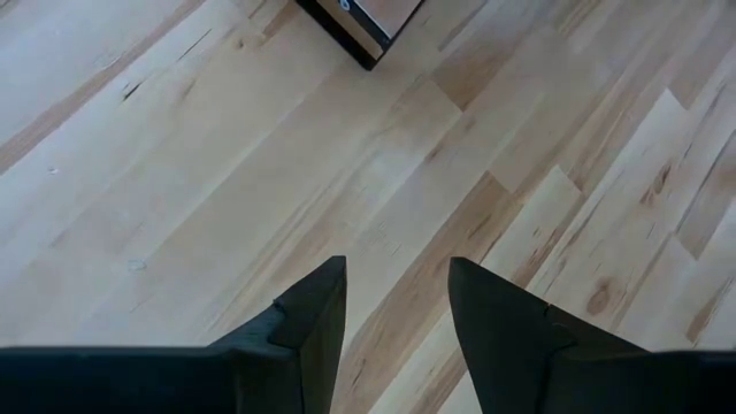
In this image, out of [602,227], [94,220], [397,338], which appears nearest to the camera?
[94,220]

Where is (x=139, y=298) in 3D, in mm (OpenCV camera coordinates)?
(-142, 54, 227)

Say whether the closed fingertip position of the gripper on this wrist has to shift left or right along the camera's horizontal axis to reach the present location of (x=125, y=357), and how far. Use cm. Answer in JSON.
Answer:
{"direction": "left", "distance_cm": 3.3}

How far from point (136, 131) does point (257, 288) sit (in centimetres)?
12.3

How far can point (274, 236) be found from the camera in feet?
0.818

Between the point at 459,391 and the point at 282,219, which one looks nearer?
the point at 282,219

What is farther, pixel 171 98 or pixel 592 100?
pixel 592 100

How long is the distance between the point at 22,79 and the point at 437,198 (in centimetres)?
27.0

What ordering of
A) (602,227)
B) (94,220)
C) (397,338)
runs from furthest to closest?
(602,227) > (397,338) > (94,220)

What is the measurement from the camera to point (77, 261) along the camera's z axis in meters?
0.218

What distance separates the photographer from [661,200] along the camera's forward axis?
13.52 inches

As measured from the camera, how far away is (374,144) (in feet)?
0.886

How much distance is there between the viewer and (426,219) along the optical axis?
10.99 inches

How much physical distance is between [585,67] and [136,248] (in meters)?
0.378

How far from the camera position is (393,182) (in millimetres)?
273

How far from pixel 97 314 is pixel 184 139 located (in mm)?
117

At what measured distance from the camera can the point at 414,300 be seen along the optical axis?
27.5 cm

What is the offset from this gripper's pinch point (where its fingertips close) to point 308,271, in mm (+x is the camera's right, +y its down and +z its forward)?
(-52, 23, 145)

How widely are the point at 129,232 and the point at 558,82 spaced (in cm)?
34.4

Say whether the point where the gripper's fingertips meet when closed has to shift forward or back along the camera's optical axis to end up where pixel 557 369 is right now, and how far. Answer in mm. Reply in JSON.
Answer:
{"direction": "back", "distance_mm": 52}

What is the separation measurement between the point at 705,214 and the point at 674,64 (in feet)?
0.484

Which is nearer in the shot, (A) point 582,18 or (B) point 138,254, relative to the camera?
(B) point 138,254

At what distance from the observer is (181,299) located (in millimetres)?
233

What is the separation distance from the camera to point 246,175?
0.807 ft

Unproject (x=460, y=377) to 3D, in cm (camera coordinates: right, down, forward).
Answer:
(6.9, 12.8, 28.3)

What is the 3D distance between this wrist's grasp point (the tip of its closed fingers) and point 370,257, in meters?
0.158

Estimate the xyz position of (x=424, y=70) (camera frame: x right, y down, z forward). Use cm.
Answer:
(4.1, -10.6, 28.3)
